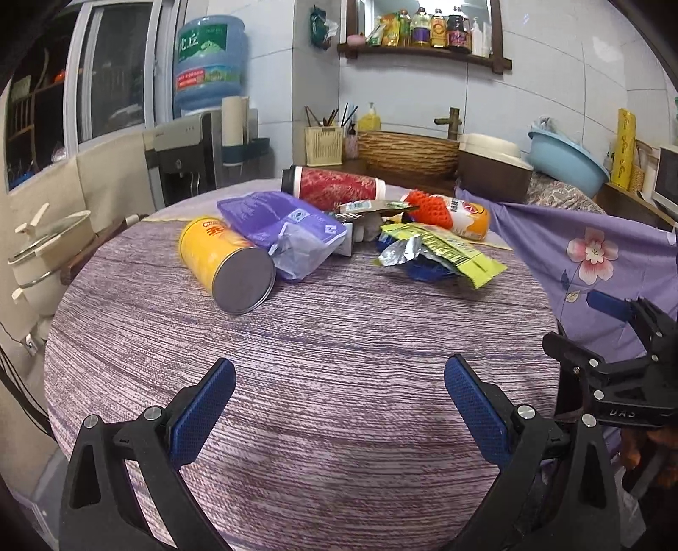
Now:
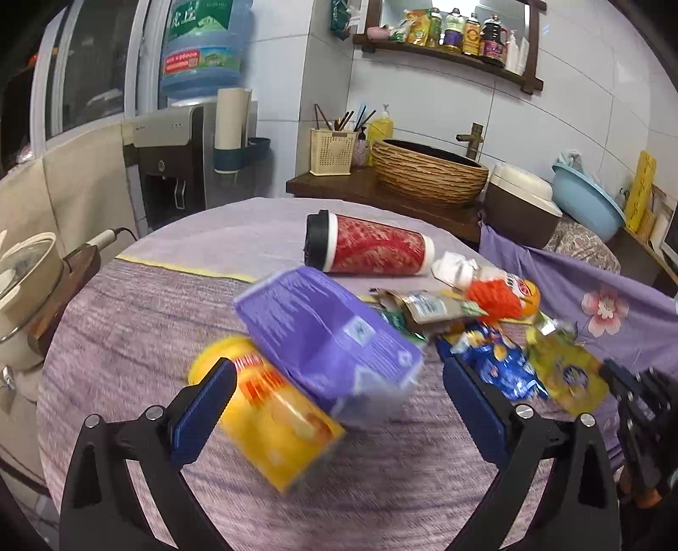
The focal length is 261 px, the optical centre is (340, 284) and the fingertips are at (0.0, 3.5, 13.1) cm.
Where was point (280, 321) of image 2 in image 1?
[245, 212]
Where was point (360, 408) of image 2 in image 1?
[289, 253]
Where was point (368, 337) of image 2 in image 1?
[304, 217]
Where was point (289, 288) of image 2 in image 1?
[255, 197]
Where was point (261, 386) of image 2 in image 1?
[219, 229]
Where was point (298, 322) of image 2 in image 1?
[256, 211]
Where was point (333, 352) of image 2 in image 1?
[277, 225]
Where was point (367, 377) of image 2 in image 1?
[293, 229]
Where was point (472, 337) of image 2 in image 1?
[402, 233]
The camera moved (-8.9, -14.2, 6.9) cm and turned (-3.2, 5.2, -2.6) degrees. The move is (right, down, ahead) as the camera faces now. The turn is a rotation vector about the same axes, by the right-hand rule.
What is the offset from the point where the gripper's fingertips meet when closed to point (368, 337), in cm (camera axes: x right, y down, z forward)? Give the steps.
In image 1: (304, 217)
Lens distortion: small
Without the rotation = (304, 217) rotated by (3.2, -5.2, 2.6) degrees = (282, 198)
Disparity in y = 198 - 337 = -139 px
Pixels from centre = 198 - 284 = -86 px
Depth = (focal length * move down - pixels from centre * move ahead) / disparity = (261 * (-14.2) - (-86) * 6.9) / (-139) = (-3706.2 - (-593.4)) / (-139) = -3112.8 / (-139) = 22.4 cm
Right of the camera = (x - centre x) * depth / focal length = (368 - 340) * 22.4 / 261 = 2.4 cm
Down from the camera = (y - centre y) * depth / focal length = (337 - 284) * 22.4 / 261 = 4.5 cm
Offset = (right, down, depth) - fingertips = (2.4, 4.5, 22.4) - (0.0, 3.5, 13.1) = (2.4, 1.0, 9.3) cm
Between the fingers? no
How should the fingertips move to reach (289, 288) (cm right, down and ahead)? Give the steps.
In image 1: (255, 197)
Lens distortion: too large to triangulate
Estimated depth: about 23.5 cm
Right of the camera = (x - centre x) * depth / focal length = (289 - 340) * 23.5 / 261 = -4.6 cm
Down from the camera = (y - centre y) * depth / focal length = (288 - 284) * 23.5 / 261 = 0.4 cm
Offset = (right, down, depth) - fingertips = (-4.6, 0.4, 23.5) - (0.0, 3.5, 13.1) = (-4.6, -3.1, 10.4) cm
Between the fingers? no
